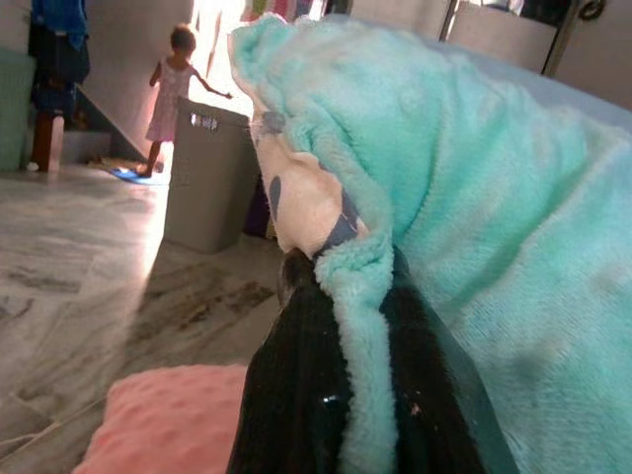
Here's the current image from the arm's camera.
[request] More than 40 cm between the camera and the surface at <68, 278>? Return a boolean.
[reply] true
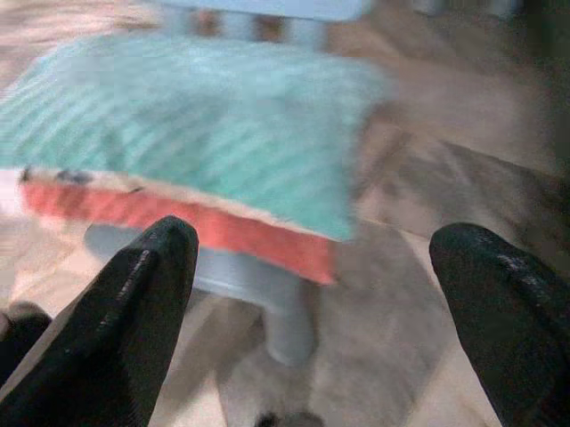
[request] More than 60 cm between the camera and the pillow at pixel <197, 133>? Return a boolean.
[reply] false
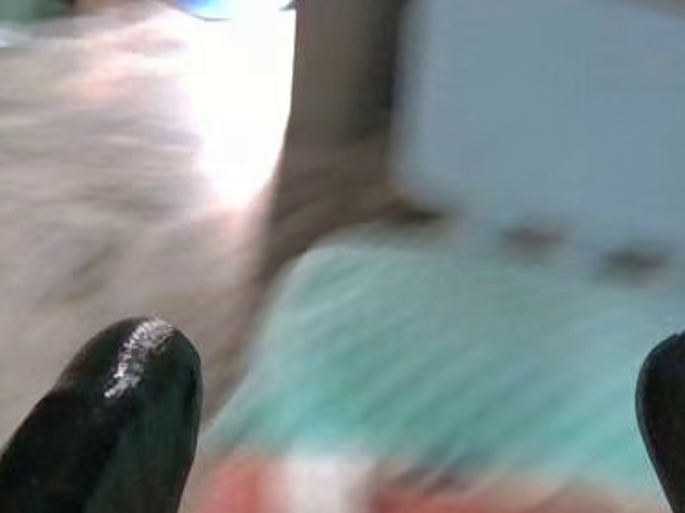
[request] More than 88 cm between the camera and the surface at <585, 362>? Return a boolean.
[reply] false
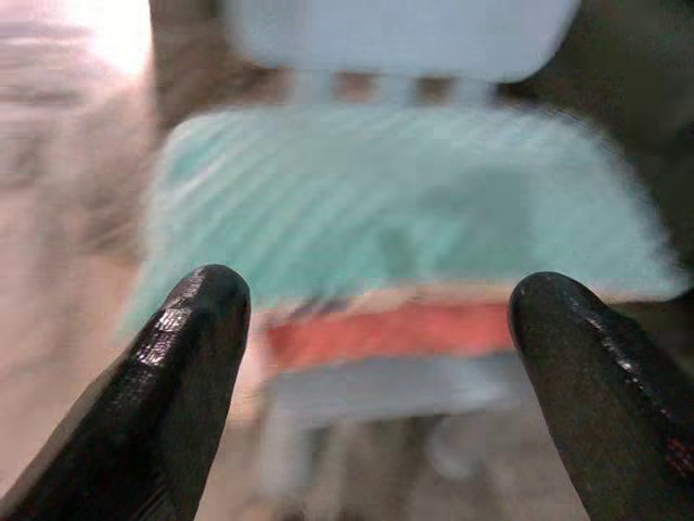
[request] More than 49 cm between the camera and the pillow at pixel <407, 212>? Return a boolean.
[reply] false
